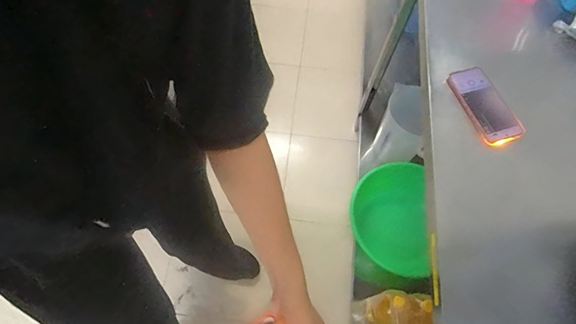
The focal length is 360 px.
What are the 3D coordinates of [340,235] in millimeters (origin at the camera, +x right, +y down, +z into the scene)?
(190, 266, 1295)

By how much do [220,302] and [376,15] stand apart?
143.6 cm

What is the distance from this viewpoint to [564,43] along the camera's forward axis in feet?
2.51

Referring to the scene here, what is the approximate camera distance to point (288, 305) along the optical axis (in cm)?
45.1

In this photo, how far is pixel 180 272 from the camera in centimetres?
127.1

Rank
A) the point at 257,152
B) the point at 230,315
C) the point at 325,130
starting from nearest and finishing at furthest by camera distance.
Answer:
the point at 257,152 < the point at 230,315 < the point at 325,130

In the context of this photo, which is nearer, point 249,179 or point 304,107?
point 249,179

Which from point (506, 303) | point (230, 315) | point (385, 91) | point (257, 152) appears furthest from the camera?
point (385, 91)

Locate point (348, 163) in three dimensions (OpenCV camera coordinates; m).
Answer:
(0.243, 0.006, 1.441)

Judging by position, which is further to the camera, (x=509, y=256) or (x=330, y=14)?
(x=330, y=14)

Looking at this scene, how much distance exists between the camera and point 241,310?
122.9 centimetres

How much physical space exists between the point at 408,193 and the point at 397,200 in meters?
0.04

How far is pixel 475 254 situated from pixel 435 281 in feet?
2.17

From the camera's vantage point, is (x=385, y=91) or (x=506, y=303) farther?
(x=385, y=91)

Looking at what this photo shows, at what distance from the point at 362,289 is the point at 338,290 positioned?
86 millimetres

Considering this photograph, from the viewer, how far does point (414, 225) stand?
1147 millimetres

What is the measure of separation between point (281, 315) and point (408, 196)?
0.84m

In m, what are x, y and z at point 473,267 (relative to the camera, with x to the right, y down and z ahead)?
(0.576, 0.327, 1.106)

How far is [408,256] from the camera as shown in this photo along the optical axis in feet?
3.67

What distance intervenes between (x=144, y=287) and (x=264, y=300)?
56.3 cm

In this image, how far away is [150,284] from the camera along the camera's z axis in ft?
2.61

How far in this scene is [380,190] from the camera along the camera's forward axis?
4.216ft

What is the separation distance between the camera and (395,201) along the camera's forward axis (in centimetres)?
122.7
